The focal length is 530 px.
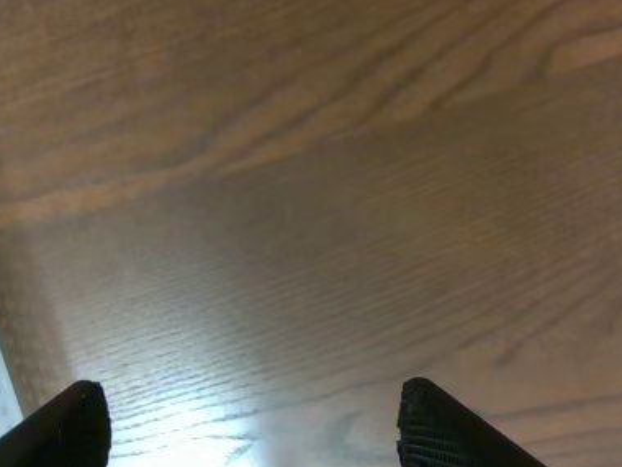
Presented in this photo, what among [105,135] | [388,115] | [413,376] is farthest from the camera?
[413,376]

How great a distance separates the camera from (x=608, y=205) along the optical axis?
377mm

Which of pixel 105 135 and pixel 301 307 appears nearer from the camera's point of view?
pixel 105 135

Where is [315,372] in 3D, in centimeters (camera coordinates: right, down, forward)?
(0.2, 9.4, 36.3)

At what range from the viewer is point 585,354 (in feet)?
1.272

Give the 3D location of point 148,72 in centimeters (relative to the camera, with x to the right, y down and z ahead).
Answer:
(-10.4, -10.2, 32.6)

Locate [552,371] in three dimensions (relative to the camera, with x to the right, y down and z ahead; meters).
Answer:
(0.163, 0.094, 0.386)

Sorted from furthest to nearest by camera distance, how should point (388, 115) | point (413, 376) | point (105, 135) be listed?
point (413, 376) > point (388, 115) > point (105, 135)

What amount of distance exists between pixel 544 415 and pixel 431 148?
0.201 metres

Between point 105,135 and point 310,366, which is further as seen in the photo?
point 310,366

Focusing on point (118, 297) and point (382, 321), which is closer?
point (118, 297)

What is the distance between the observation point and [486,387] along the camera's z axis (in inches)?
15.00

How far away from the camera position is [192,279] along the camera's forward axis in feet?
1.129

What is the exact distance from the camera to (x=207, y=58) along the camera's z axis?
12.98 inches

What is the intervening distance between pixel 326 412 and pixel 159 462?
0.120 meters

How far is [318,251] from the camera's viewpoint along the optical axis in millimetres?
354

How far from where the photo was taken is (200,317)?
1.141 ft

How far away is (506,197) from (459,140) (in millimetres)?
50

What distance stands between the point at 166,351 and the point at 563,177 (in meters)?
0.287

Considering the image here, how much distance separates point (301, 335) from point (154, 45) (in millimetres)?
211

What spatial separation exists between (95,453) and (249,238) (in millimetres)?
259

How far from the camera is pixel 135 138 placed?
0.329 metres

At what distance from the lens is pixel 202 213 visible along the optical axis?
0.340m
